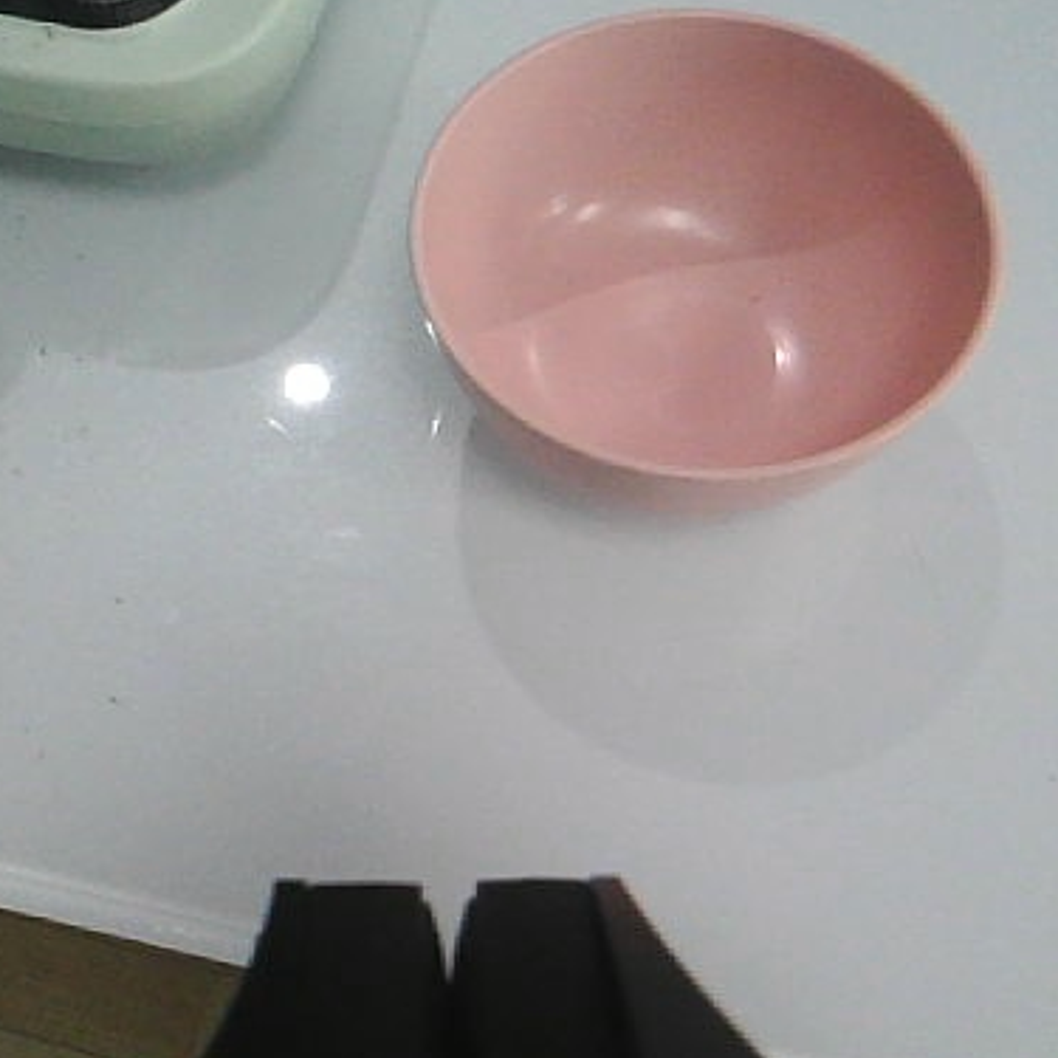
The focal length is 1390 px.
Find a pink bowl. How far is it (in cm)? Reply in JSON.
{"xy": [703, 244], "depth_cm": 37.9}
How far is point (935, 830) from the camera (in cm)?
32.1
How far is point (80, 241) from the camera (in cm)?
39.7
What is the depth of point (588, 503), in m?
0.360
